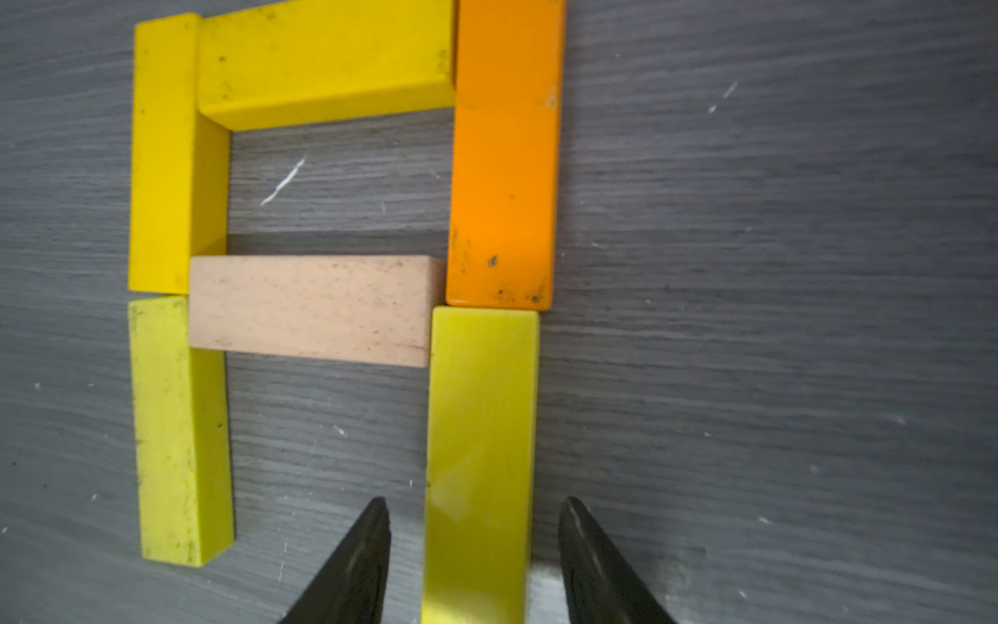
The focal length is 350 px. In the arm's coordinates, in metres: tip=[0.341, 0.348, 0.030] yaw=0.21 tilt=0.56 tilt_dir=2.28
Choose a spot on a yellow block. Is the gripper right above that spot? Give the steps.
Yellow block: pixel (481, 411)
Where the gripper would land: (484, 513)
Gap right in the picture ≈ 0.001 m
Gap up in the picture ≈ 0.028 m
Picture right, in the arm's axes = (cos(yaw), sin(yaw)) = (cos(0.21), sin(0.21)) = (0.978, 0.208)
Picture up, in the arm's axes = (-sin(yaw), cos(yaw)) = (-0.208, 0.978)
Move = gap right * picture right + gap up * picture up = 0.001 * (0.978, 0.208) + 0.028 * (-0.208, 0.978) = (-0.005, 0.028) m
New position = tip + move = (0.341, 0.348) + (-0.005, 0.028) = (0.336, 0.376) m
Distance to move = sqrt((-0.005)^2 + 0.028^2) = 0.028 m
Lined up (within 0.02 m)? 0.028 >= 0.02, so no
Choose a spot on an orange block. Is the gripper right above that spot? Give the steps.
Orange block: pixel (504, 156)
Where the gripper would land: (484, 513)
Gap right in the picture ≈ 0.007 m
Gap up in the picture ≈ 0.089 m
Picture right, in the arm's axes = (cos(yaw), sin(yaw)) = (cos(0.21), sin(0.21)) = (0.978, 0.208)
Picture up, in the arm's axes = (-sin(yaw), cos(yaw)) = (-0.208, 0.978)
Move = gap right * picture right + gap up * picture up = 0.007 * (0.978, 0.208) + 0.089 * (-0.208, 0.978) = (-0.012, 0.088) m
New position = tip + move = (0.341, 0.348) + (-0.012, 0.088) = (0.329, 0.436) m
Distance to move = sqrt((-0.012)^2 + 0.088^2) = 0.089 m
Lined up (within 0.02 m)? 0.089 >= 0.02, so no
